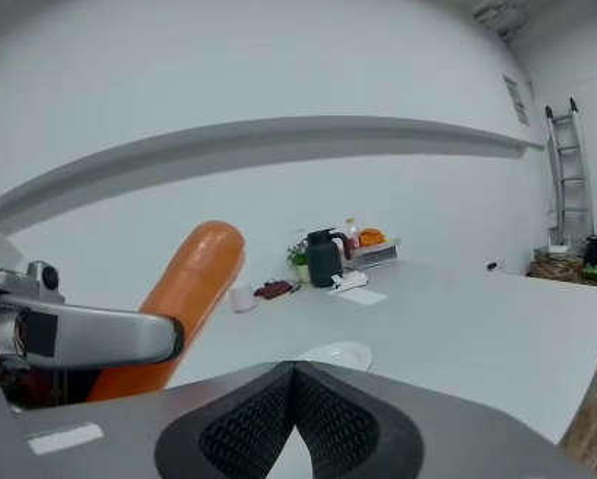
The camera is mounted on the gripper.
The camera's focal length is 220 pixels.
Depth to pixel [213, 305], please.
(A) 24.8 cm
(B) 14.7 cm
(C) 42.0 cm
B
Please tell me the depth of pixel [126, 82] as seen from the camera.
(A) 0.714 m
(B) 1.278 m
A
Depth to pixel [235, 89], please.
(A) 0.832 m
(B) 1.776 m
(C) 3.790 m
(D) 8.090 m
A
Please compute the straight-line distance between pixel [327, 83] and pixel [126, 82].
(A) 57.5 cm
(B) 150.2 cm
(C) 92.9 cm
C
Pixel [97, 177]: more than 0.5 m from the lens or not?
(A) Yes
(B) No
A
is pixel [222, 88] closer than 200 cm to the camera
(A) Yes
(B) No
A
